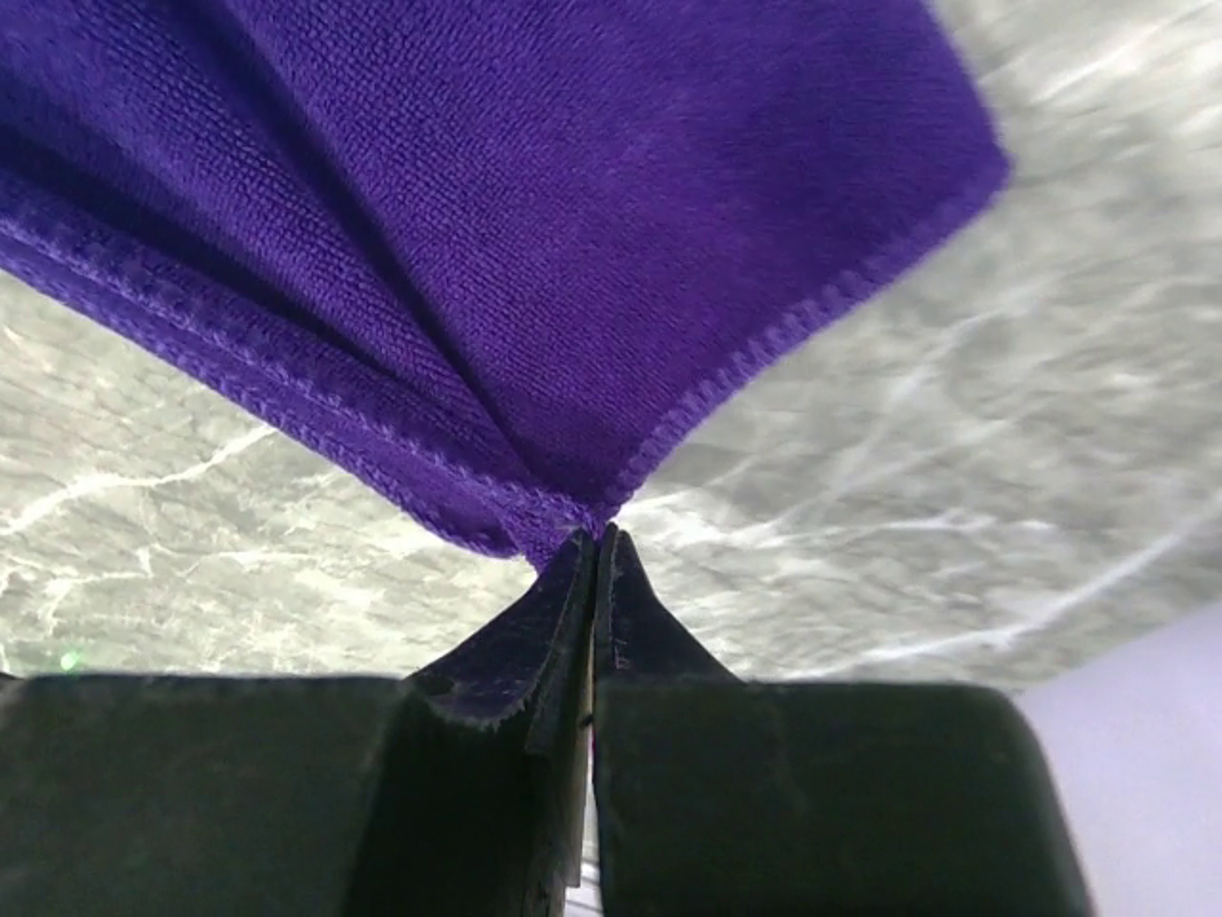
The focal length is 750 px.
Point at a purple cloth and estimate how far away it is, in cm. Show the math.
Location: (478, 243)
Edge pixels: (29, 281), (888, 281)
Size in the image = 888 - 29 = 859 px
True size ≈ 16.0 cm
Depth = focal length · true size / size in the image = 750 · 16.0 / 859 = 14.0 cm
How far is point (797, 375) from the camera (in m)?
0.159
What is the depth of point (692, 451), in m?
0.174
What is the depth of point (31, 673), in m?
0.242
